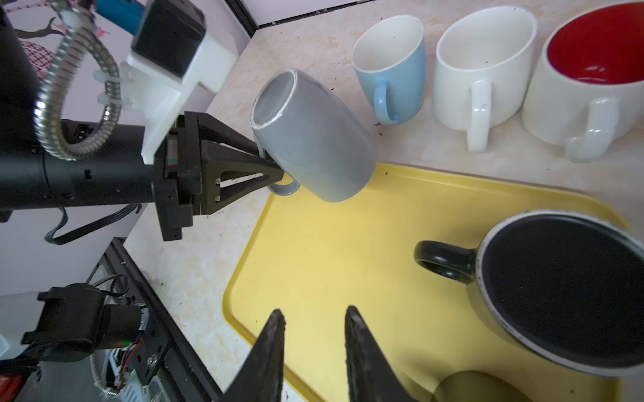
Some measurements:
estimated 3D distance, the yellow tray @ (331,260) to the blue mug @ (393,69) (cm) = 22.4
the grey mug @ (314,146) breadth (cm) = 8.8
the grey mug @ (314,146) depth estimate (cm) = 18.1
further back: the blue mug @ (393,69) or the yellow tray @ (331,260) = yellow tray
